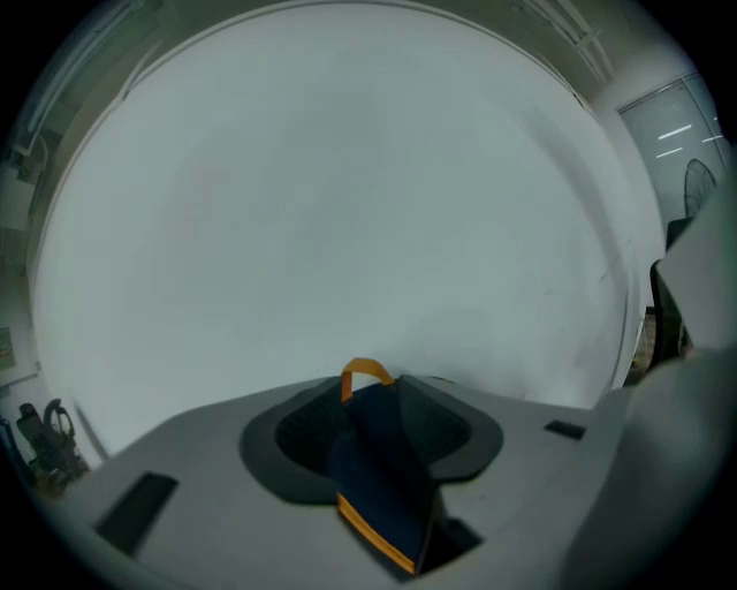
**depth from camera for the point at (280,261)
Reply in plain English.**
The camera is 5.4 inches from the point at (280,261).

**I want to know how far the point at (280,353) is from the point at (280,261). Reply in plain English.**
approx 3.1 inches

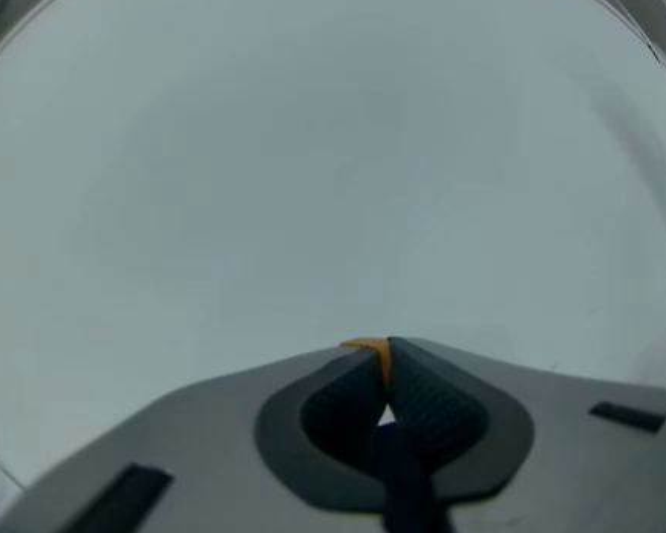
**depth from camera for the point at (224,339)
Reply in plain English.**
The camera is 6.2 inches from the point at (224,339).

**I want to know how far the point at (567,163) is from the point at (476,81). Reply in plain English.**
approx 5.5 inches

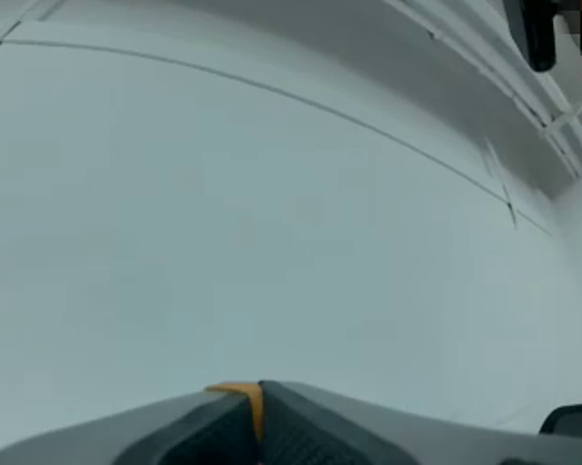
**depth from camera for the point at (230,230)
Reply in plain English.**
The camera is 23.3 inches from the point at (230,230).

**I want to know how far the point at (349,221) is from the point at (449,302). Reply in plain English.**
approx 17.6 inches

